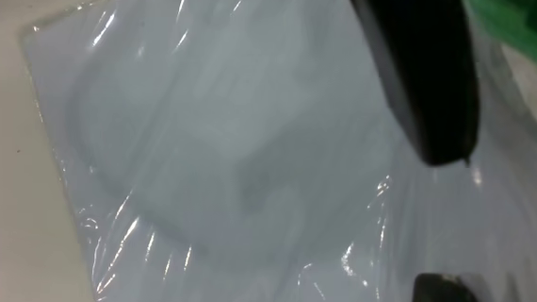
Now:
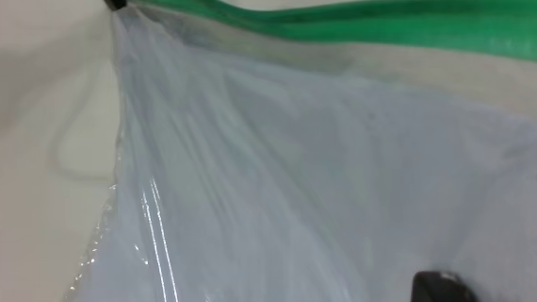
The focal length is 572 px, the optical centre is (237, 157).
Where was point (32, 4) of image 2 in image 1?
out of view
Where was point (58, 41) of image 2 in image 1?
out of view
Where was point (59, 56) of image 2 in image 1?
out of view
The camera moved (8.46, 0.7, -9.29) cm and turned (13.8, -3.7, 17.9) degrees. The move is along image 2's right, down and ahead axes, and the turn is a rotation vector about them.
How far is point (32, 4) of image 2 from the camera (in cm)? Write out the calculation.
Same point in image 1: out of view, so can't triangulate
Depth ≈ 55.7 cm
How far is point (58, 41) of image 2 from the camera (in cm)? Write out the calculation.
Same point in image 1: out of view, so can't triangulate
Depth ≈ 51.2 cm
